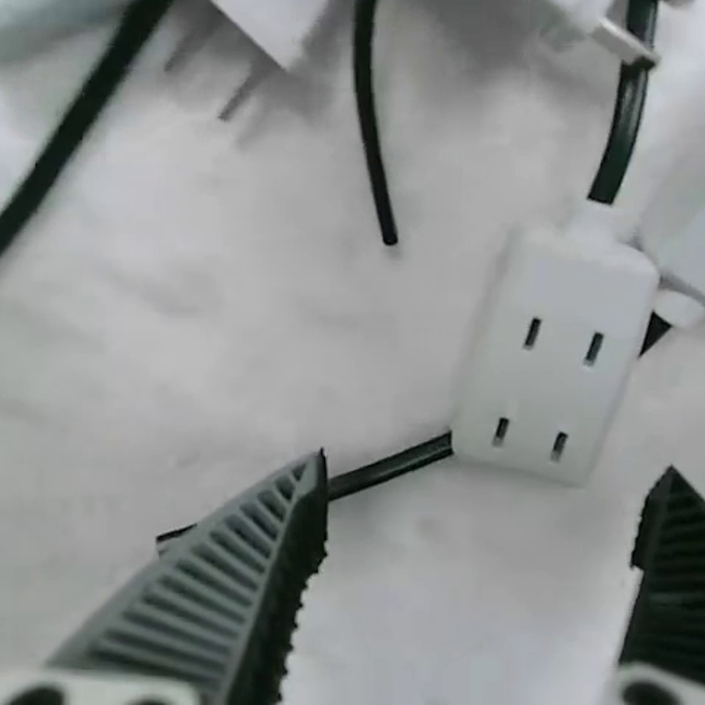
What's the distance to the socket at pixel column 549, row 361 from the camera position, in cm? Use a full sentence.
From the lens, the socket at pixel column 549, row 361 is about 14.0 cm away.
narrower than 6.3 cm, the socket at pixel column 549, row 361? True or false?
true
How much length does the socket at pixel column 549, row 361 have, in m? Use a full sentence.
The estimated length of the socket at pixel column 549, row 361 is 0.056 m.
